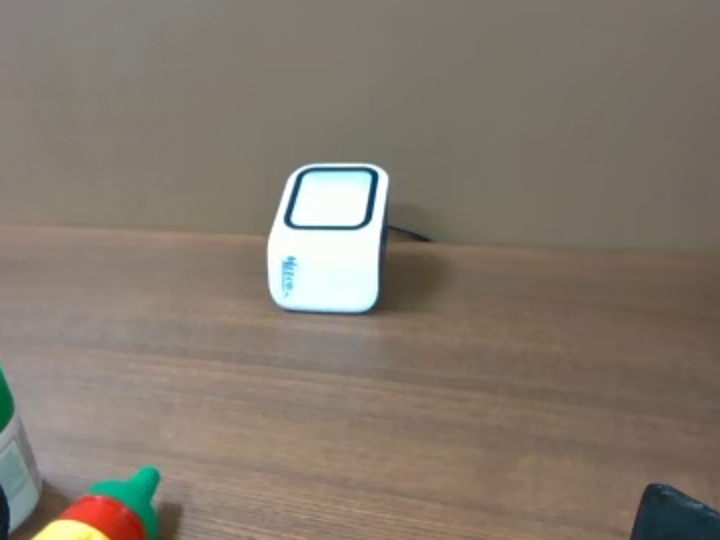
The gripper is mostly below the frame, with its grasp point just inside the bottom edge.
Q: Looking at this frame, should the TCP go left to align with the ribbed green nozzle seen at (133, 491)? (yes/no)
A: yes
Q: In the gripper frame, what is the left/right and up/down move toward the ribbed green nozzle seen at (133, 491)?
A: left 92 millimetres and down 153 millimetres
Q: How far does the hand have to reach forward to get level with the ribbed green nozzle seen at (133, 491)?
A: 170 millimetres
